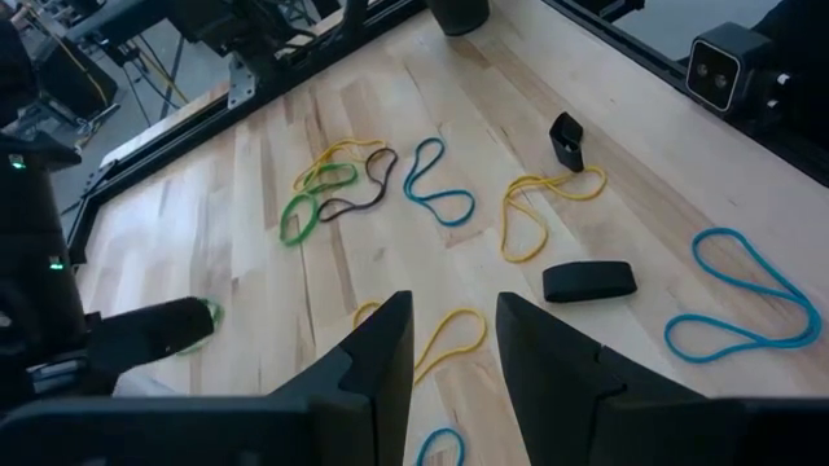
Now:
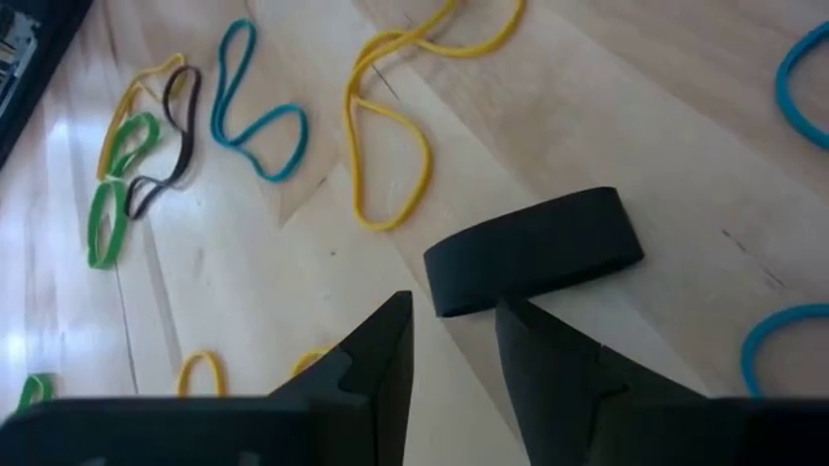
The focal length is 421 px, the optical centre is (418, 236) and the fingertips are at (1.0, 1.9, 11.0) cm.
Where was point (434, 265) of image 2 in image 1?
[545, 277]
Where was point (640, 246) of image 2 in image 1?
[636, 285]
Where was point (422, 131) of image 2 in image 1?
[544, 223]
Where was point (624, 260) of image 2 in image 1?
[629, 287]
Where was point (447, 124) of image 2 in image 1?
[557, 224]
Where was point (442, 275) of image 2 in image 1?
[548, 282]
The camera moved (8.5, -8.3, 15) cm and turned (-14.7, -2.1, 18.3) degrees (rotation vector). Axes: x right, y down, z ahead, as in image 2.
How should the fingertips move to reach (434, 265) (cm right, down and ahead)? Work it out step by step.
Same point in image 1: (545, 277)
Lens distortion: small
With the camera's turn undone = (545, 277) rotated by (14.7, 2.1, -18.3) degrees = (554, 124)
Parallax in y = 124 − 265 = -141 px
Pixels from centre = 124 − 236 = -112 px
Depth = (focal length × move down − pixels from centre × move ahead) / parallax = (421 × (-8.3) − (-112) × 15) / (-141) = (-3494.3 − (-1680)) / (-141) = -1814.3 / (-141) = 12.9 cm
Right of the camera = (x − centre x) × depth / focal length = (434 − 418) × 12.9 / 421 = 0.5 cm
Down from the camera = (y − centre y) × depth / focal length = (265 − 236) × 12.9 / 421 = 0.9 cm
From the fingertips = (right, down, depth) − fingertips = (0.5, 0.9, 12.9) − (1.0, 1.9, 11.0) = (-0.5, -1.0, 1.9) cm
Would closing now pinch that exact spot? no
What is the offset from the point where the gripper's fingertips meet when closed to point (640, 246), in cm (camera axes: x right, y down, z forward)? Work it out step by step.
Same point in image 1: (636, 285)
Lens distortion: small
With the camera's turn undone = (636, 285) rotated by (14.7, 2.1, -18.3) degrees = (648, 101)
Parallax in y = 101 − 246 = -145 px
Pixels from centre = 101 − 236 = -135 px
Depth = (focal length × move down − pixels from centre × move ahead) / parallax = (421 × (-8.3) − (-135) × 15) / (-145) = (-3494.3 − (-2025)) / (-145) = -1469.3 / (-145) = 10.1 cm
Right of the camera = (x − centre x) × depth / focal length = (640 − 418) × 10.1 / 421 = 5.3 cm
Down from the camera = (y − centre y) × depth / focal length = (246 − 236) × 10.1 / 421 = 0.2 cm
From the fingertips = (right, down, depth) − fingertips = (5.3, 0.2, 10.1) − (1.0, 1.9, 11.0) = (4.3, -1.7, -0.9) cm
Would closing now pinch that exact spot? no
